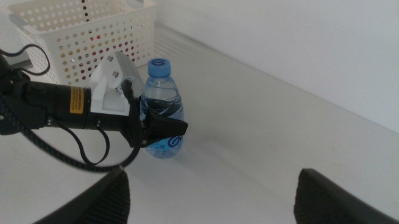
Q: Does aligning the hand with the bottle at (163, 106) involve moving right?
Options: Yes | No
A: No
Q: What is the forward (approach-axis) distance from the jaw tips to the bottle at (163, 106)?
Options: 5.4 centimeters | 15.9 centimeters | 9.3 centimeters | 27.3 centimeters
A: 27.3 centimeters
